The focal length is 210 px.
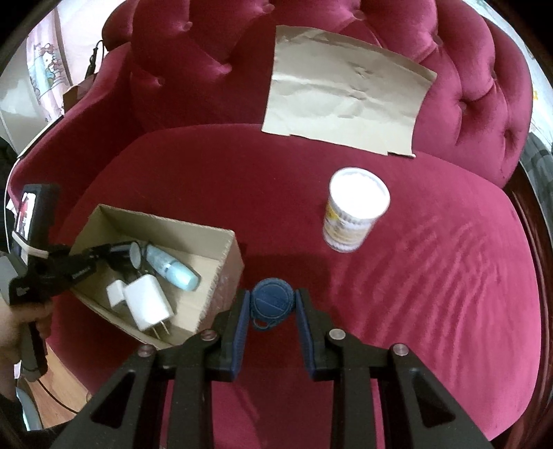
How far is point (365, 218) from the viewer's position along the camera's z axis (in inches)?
7.01

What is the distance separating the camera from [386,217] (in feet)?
0.868

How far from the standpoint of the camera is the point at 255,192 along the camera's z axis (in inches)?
11.64

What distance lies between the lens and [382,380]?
6.0cm

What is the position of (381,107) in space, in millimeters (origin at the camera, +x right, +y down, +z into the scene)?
(215, -261, 320)

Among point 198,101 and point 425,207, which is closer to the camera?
point 425,207

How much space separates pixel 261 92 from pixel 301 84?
0.288 ft

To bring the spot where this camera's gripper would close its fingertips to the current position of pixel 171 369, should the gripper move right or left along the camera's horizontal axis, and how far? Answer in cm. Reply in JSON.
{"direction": "left", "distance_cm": 3.8}

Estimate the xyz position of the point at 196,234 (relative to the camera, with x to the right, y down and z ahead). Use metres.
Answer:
(-0.076, -0.005, 0.201)

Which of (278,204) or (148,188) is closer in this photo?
(278,204)

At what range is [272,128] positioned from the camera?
1.216ft

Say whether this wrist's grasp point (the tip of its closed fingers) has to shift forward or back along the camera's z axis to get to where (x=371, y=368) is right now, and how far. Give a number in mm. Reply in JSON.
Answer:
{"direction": "back", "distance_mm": 68}

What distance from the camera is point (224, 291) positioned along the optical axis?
7.24 inches

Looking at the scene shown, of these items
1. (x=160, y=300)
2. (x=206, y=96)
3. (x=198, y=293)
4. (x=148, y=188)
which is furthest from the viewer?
(x=206, y=96)

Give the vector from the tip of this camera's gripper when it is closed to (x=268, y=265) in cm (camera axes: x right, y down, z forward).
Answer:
(-0.6, -0.7, 11.0)

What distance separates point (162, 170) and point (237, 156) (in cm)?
14.5

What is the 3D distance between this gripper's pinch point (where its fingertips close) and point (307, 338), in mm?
54

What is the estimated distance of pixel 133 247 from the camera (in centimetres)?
21.2

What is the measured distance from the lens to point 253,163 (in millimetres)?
331

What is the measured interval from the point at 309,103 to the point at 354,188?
262 mm

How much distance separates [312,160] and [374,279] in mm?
212

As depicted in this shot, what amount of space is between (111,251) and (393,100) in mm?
531

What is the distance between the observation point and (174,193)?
0.996 feet

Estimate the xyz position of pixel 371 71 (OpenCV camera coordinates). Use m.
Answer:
(0.179, -0.305, 0.264)

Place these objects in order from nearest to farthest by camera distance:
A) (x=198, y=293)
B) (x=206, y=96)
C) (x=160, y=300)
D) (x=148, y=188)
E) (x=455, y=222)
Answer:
(x=160, y=300), (x=198, y=293), (x=455, y=222), (x=148, y=188), (x=206, y=96)

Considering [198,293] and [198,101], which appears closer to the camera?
[198,293]

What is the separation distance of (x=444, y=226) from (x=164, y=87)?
0.655m
